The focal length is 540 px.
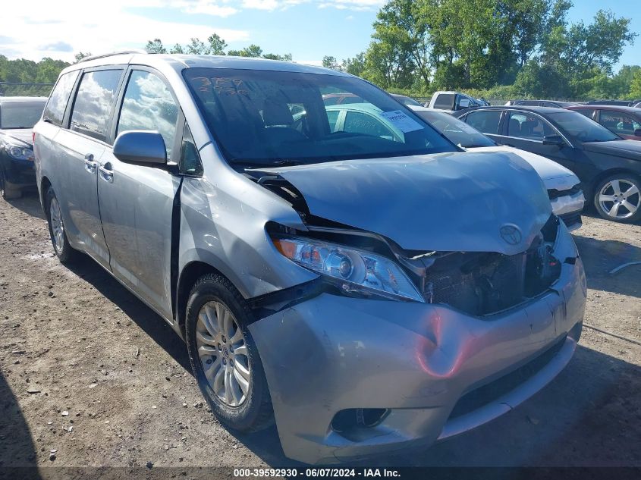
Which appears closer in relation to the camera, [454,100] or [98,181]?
[98,181]

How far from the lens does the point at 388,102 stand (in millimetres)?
3883

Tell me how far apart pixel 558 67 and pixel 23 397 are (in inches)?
2228

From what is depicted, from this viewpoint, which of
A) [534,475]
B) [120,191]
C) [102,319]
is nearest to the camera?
[534,475]

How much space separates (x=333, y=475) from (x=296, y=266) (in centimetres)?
104

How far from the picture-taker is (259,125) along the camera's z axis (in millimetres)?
3055

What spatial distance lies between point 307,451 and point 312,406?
0.71 ft

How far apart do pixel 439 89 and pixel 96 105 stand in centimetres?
5550

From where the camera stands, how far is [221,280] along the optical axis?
2.54m

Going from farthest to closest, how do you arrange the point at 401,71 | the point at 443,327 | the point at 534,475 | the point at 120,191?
the point at 401,71 > the point at 120,191 > the point at 534,475 > the point at 443,327

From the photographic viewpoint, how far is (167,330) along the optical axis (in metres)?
4.03

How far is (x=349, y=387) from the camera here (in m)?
2.06

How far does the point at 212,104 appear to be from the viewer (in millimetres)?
3029

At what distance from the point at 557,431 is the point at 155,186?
2551 millimetres

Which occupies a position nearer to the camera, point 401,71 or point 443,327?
point 443,327

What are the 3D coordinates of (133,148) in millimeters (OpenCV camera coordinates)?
(-987, -485, 2855)

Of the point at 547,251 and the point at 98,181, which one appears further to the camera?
the point at 98,181

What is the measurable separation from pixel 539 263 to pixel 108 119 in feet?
9.82

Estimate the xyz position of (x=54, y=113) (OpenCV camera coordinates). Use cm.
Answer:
(-247, -118, 503)

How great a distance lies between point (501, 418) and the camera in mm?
2941

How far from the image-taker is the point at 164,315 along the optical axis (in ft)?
10.6

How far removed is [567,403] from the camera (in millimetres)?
3066

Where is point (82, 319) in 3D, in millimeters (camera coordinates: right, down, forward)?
(-1852, 619, 4199)
